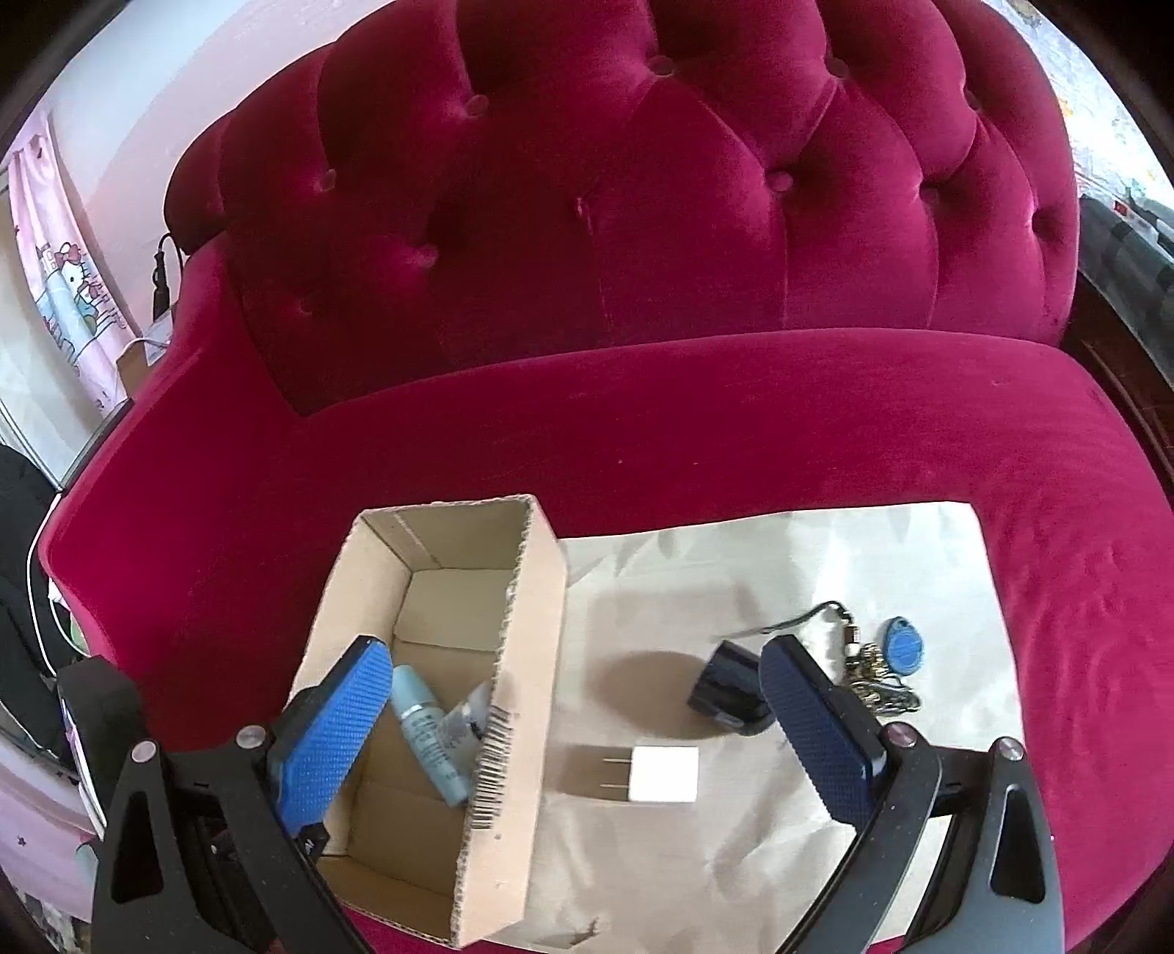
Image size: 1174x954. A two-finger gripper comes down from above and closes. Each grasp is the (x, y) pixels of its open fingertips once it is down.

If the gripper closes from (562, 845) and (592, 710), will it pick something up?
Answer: No

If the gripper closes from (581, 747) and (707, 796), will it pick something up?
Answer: No

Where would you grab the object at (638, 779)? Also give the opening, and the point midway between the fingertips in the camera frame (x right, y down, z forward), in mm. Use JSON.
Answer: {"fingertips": [[610, 776], [720, 773]], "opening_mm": 52, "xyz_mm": [39, 124, 182]}

